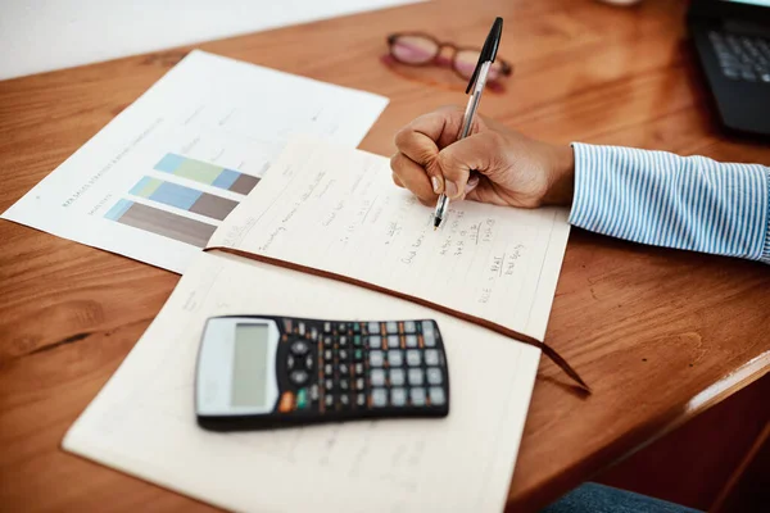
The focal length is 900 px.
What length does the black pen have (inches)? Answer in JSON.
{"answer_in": 5.8}
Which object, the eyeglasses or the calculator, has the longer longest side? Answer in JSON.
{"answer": "calculator"}
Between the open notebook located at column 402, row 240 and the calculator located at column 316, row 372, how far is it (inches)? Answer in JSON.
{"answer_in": 5.1}
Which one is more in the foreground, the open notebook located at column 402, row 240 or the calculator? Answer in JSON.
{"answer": "calculator"}
